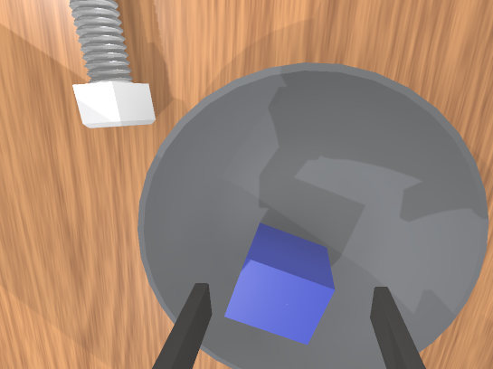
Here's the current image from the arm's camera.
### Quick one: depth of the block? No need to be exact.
Roughly 0.14 m from the viewpoint.

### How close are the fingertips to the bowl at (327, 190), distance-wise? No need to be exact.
I'd put it at 0.07 m.

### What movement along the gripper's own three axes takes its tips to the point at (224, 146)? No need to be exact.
0.03 m left, 0.06 m up and 0.05 m forward from the fingertips.

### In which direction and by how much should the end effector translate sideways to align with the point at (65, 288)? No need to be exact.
From here, 0.15 m left.

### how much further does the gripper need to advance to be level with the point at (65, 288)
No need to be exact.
About 0.06 m.

